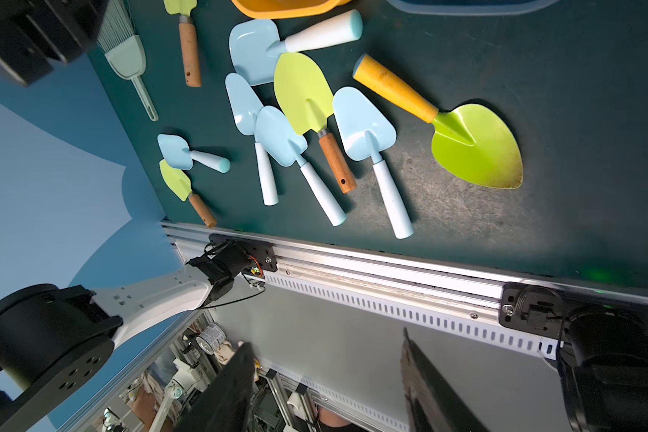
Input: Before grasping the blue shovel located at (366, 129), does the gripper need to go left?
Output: no
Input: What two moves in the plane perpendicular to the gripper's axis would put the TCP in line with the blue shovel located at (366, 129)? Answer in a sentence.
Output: In the gripper's frame, pointing the fingers straight at the blue shovel located at (366, 129) calls for a shift of 4.9 centimeters right and 3.4 centimeters up.
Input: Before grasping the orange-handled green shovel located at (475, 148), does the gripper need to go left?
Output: no
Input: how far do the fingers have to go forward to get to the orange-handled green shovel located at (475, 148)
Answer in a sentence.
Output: Along where the gripper points, the separation between its tips and the orange-handled green shovel located at (475, 148) is 22.5 centimeters.
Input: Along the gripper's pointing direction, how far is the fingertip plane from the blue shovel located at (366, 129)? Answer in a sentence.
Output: To be level with the blue shovel located at (366, 129), the gripper must still advance 27.5 centimeters.
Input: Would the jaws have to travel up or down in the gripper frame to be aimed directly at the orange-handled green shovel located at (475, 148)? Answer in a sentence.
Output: To aim directly at the orange-handled green shovel located at (475, 148), the end effector must shift, in its own frame, up.
